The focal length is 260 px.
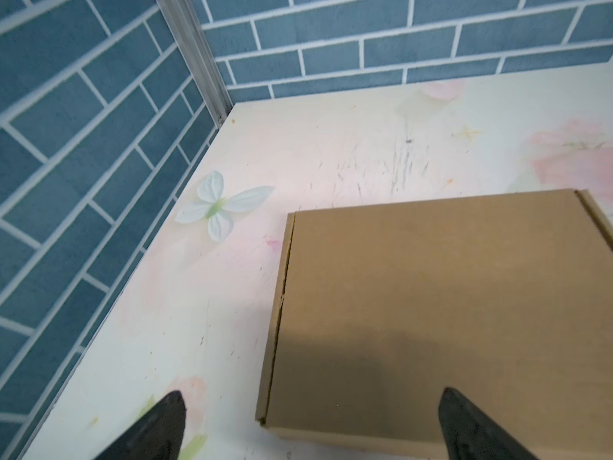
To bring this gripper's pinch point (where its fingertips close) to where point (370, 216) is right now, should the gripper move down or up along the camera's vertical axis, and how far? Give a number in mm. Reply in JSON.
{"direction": "up", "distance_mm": 67}

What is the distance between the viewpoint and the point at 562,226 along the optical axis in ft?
0.525

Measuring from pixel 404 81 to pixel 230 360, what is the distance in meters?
0.434

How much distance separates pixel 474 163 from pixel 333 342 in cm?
23.1

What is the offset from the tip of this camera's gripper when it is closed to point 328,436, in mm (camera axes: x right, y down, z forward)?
(11, 39, 33)

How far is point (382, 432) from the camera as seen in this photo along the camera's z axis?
11.6 cm

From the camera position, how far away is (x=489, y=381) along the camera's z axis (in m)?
0.119

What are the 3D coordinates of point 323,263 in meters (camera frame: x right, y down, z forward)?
(0.012, 0.023, 0.179)

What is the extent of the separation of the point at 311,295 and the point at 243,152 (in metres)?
0.256

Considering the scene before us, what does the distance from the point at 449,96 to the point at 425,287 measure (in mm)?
289

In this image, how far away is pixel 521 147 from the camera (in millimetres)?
265

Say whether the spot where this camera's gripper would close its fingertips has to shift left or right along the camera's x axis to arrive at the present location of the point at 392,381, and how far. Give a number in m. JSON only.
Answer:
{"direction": "right", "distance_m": 0.045}

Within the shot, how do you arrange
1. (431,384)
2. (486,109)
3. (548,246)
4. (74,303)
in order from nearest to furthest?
(431,384) → (548,246) → (74,303) → (486,109)

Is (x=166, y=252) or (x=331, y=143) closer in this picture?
(x=166, y=252)

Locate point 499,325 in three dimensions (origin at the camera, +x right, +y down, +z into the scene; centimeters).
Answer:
(10.4, 4.8, 13.4)

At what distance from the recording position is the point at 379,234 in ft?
0.605

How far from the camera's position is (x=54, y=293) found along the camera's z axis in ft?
0.840

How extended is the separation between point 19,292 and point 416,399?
33.3 centimetres

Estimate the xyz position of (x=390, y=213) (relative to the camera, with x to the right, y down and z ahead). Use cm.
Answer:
(6.3, -1.0, 19.3)

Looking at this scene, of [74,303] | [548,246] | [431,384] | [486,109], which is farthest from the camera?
[486,109]

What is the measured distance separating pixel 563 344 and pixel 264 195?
0.872 ft

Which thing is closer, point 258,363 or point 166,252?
point 258,363

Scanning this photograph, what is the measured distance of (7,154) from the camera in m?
0.229

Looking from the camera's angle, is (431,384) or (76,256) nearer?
(431,384)

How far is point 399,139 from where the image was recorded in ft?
1.022

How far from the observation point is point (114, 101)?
0.319m

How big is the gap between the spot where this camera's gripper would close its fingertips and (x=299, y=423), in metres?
0.049
